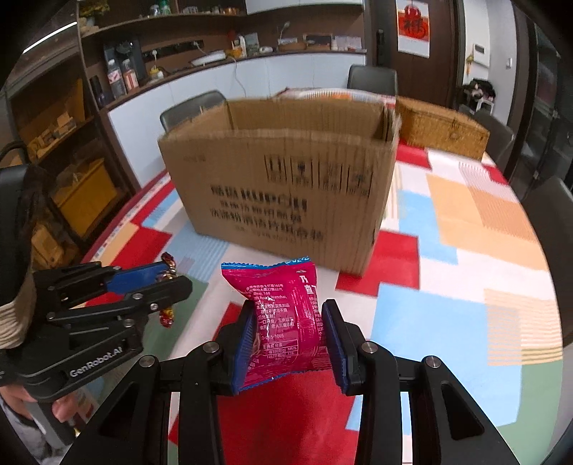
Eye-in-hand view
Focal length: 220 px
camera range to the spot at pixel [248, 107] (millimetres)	266
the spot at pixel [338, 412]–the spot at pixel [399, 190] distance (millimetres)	328
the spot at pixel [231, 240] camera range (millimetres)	274
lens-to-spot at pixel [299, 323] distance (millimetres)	100
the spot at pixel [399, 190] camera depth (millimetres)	327
